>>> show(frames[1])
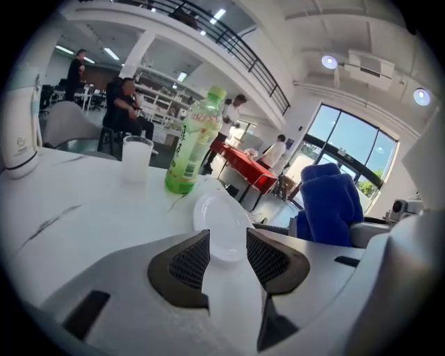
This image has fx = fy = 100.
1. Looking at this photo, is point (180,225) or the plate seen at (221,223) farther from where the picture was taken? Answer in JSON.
{"estimate": "plate seen at (221,223)"}
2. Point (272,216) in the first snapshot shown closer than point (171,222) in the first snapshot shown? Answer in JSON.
{"estimate": false}
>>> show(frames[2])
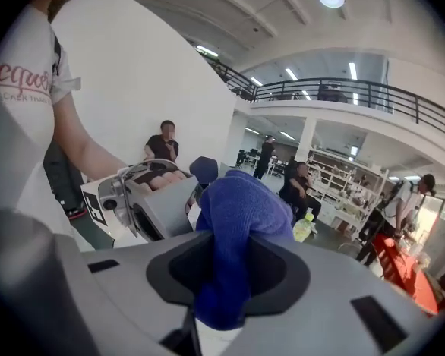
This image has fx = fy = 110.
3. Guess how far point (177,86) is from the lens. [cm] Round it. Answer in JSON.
{"estimate_cm": 136}
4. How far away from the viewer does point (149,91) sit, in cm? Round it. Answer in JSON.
{"estimate_cm": 117}
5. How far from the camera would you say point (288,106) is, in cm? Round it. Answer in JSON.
{"estimate_cm": 259}
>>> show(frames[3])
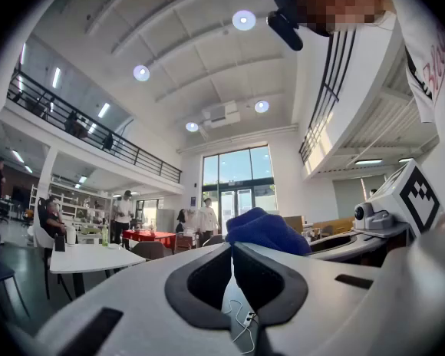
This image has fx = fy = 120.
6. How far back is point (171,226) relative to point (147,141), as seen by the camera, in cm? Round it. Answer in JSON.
{"estimate_cm": 82}
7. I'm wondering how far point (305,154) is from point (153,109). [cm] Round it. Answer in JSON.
{"estimate_cm": 673}
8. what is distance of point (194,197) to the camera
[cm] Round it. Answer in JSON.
{"estimate_cm": 549}
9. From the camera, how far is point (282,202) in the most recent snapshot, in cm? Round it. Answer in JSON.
{"estimate_cm": 407}
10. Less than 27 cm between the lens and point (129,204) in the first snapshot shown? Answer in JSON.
{"estimate": true}
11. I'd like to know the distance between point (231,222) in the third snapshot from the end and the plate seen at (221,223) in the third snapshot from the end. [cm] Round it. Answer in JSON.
{"estimate_cm": 3}
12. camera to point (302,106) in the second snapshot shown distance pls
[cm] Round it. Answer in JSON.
{"estimate_cm": 227}
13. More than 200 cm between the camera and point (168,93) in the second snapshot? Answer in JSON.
{"estimate": false}
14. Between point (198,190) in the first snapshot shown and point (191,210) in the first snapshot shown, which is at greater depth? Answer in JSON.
{"estimate": "point (198,190) in the first snapshot shown"}
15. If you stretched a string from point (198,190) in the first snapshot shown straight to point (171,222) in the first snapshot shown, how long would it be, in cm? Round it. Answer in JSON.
{"estimate_cm": 11}
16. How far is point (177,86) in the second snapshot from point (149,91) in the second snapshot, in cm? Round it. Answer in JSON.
{"estimate_cm": 42}
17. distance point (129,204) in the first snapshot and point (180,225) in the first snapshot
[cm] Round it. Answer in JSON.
{"estimate_cm": 10}
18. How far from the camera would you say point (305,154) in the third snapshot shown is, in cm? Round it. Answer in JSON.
{"estimate_cm": 380}
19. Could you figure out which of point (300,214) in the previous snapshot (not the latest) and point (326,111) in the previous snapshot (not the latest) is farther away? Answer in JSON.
{"estimate": "point (326,111) in the previous snapshot (not the latest)"}
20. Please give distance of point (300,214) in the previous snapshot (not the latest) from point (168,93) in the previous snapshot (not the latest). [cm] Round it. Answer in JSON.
{"estimate_cm": 270}
